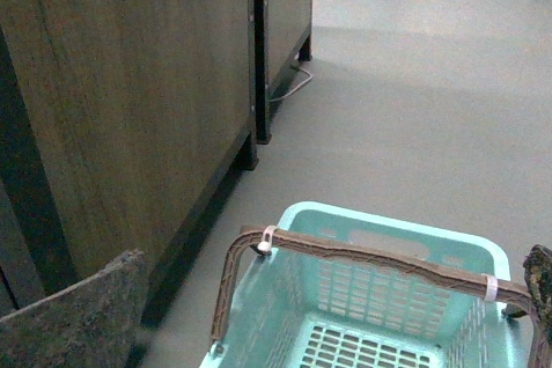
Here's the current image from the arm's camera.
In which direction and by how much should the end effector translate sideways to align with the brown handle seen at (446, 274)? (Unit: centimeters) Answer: right: 12.1 cm
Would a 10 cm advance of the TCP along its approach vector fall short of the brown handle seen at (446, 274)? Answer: yep
